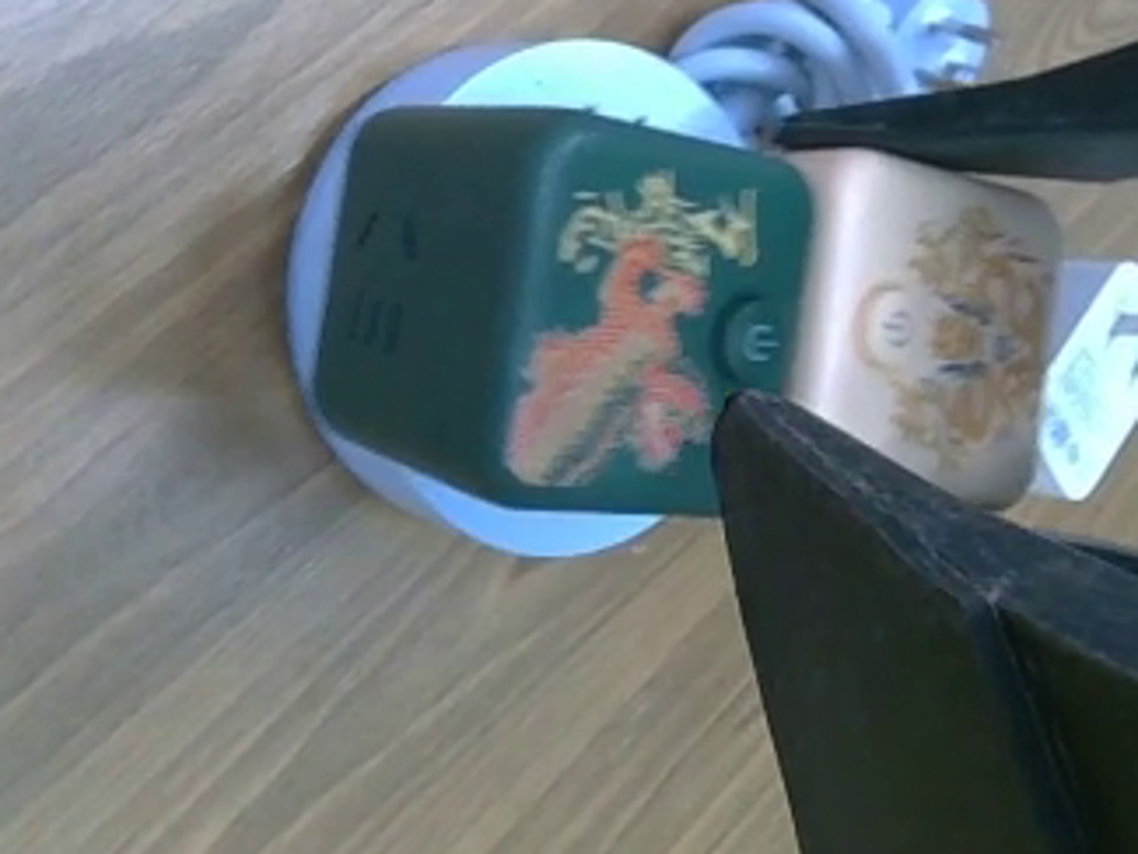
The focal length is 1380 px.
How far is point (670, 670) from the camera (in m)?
0.316
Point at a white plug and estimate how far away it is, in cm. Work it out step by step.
Pixel: (1115, 334)
Opposite edges: (1105, 478), (1136, 263)
Size in pixels = √((1136 − 1105)² + (478 − 263)²) = 217 px
Real size ≈ 5.0 cm
Depth = focal length × real size / size in pixels = 1380 × 5.0 / 217 = 31.8 cm
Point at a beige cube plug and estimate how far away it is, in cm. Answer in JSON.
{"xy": [922, 351], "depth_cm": 21.5}
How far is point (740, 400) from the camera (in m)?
0.147
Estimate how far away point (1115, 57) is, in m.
0.196
